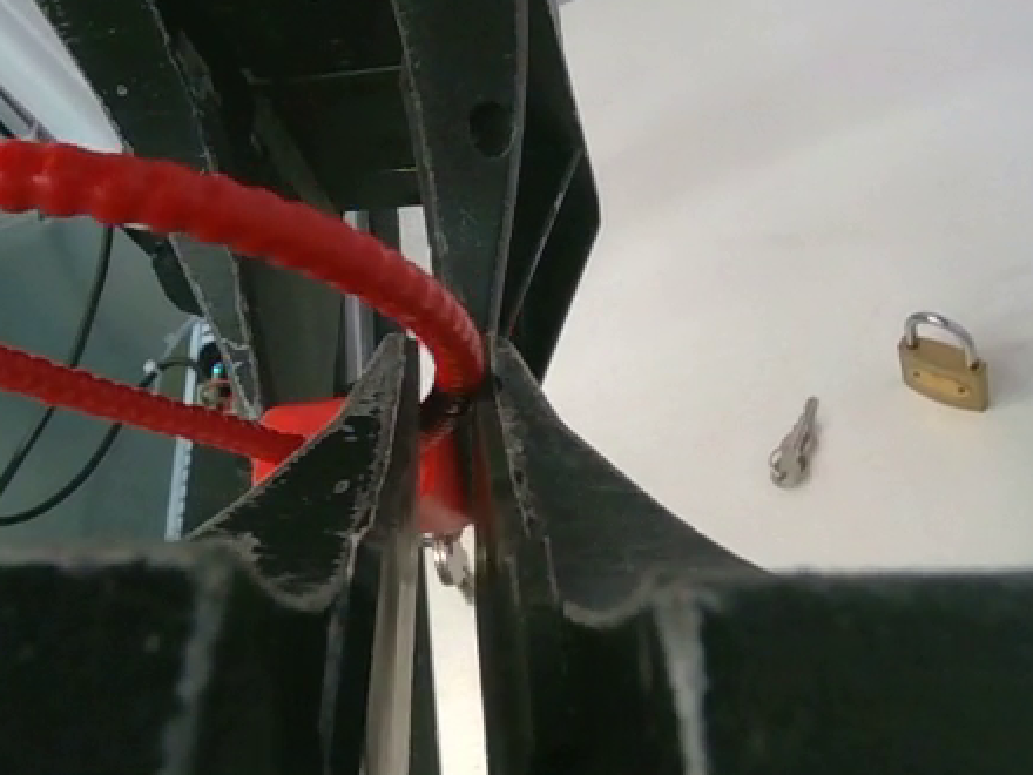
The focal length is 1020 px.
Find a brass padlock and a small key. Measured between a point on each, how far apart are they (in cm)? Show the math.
Brass padlock: at (940, 365), depth: about 44.4 cm
Small key: at (794, 452), depth: about 46.7 cm
Offset in the image plane: about 7.1 cm
Depth offset = 46.7 - 44.4 = 2.3 cm
Straight-line distance = sqrt(offset in the image plane^2 + depth offset^2) = sqrt(7.1^2 + 2.3^2) = 7.5 cm
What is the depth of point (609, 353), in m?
0.555
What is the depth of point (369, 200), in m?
0.226
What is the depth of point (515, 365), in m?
0.126
